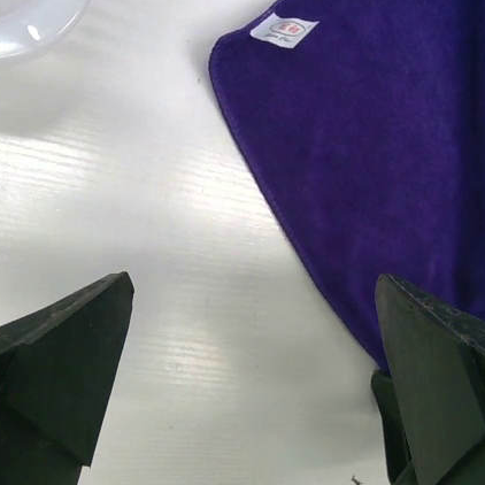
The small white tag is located nineteen centimetres from the end effector's fingertips.
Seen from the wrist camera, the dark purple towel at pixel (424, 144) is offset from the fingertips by twelve centimetres to the right.
